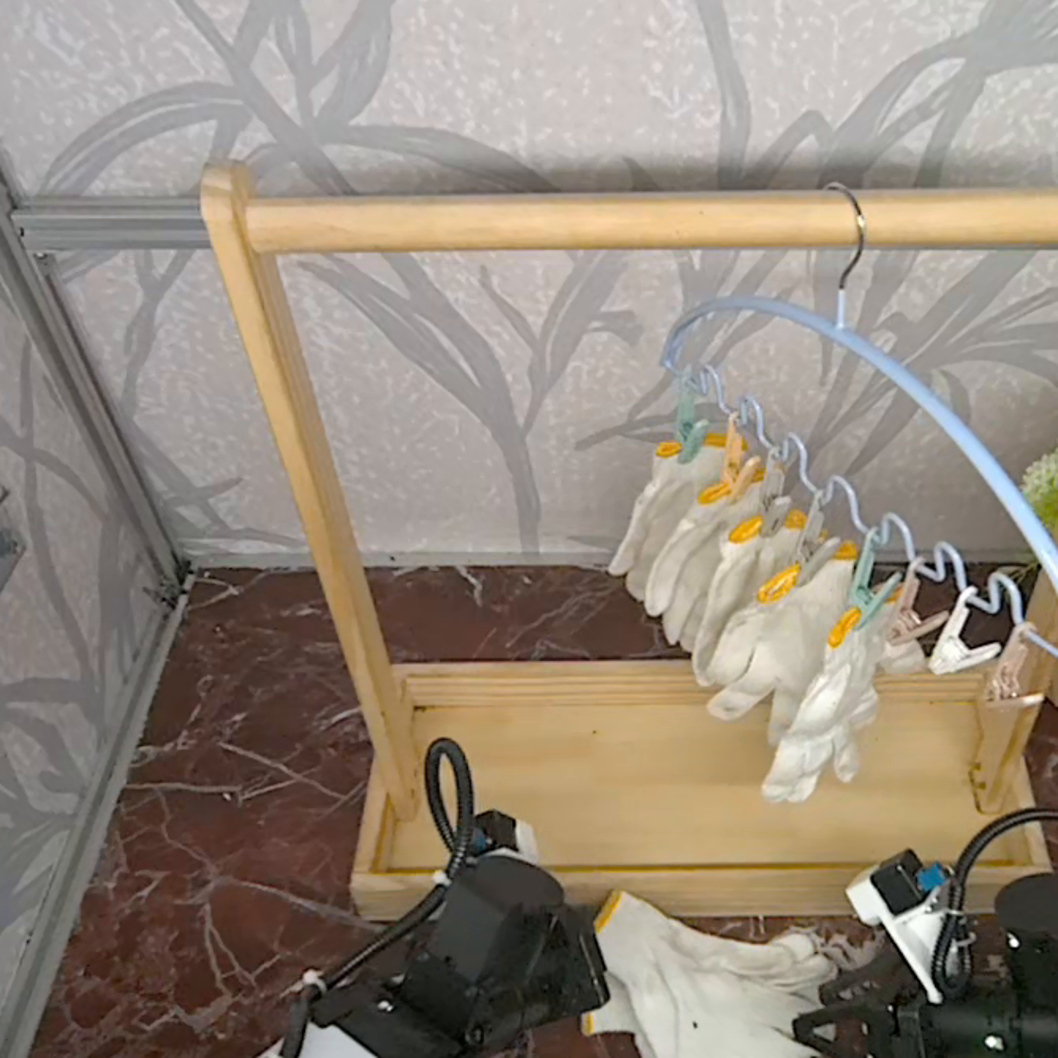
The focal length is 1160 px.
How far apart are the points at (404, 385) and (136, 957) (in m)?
0.559
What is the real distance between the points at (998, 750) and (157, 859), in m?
0.725
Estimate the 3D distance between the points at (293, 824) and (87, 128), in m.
0.590
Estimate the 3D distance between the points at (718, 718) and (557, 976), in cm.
26.6
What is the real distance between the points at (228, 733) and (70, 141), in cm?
51.3
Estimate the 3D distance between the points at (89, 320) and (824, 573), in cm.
70.8
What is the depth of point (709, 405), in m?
1.123
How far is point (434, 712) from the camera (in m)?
1.100
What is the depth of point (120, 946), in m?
0.959
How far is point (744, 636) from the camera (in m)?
0.889
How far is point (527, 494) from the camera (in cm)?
121.3
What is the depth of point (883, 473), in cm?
119.7
